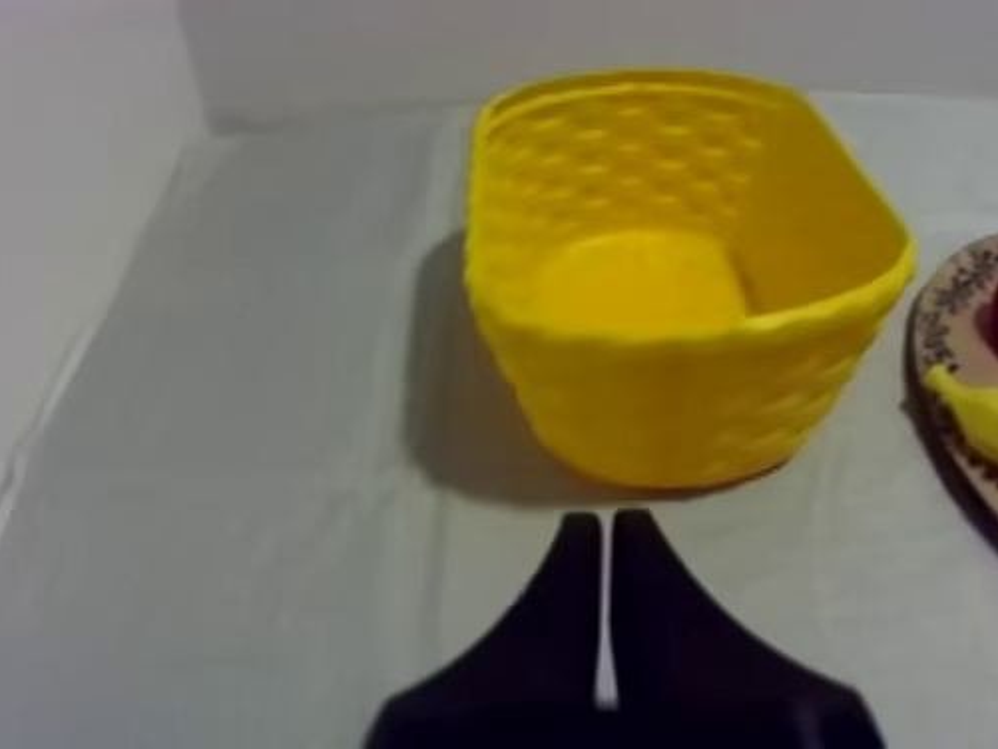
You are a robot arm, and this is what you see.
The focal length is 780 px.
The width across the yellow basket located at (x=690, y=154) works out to 17.6 cm.
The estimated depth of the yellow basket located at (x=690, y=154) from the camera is 46.6 cm.
